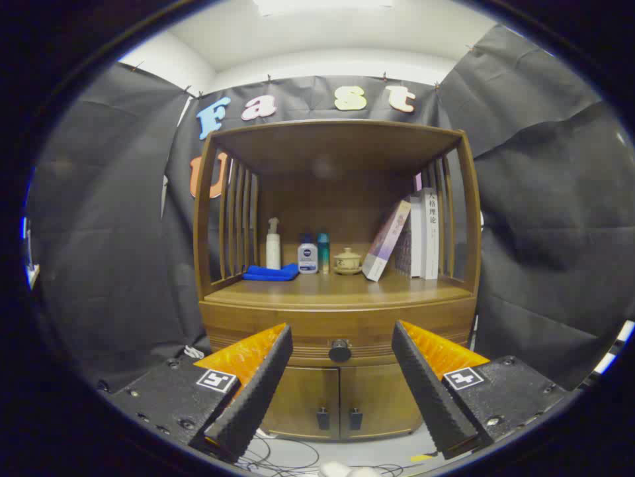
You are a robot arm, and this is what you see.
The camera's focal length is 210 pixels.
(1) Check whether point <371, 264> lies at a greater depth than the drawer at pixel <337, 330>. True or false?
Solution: True.
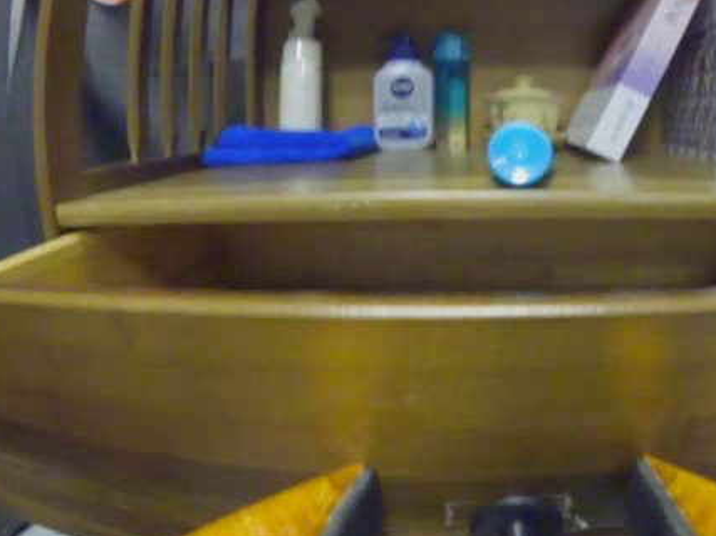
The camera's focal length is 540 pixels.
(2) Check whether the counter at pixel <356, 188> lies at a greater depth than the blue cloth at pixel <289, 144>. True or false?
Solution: False.
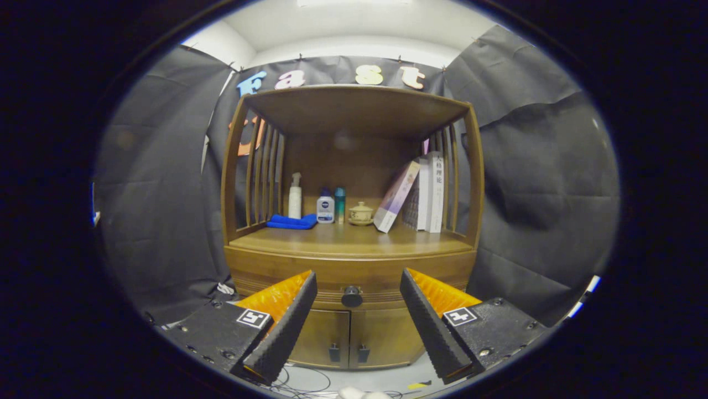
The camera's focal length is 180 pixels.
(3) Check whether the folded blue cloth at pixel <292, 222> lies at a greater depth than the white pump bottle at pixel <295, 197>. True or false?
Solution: False.
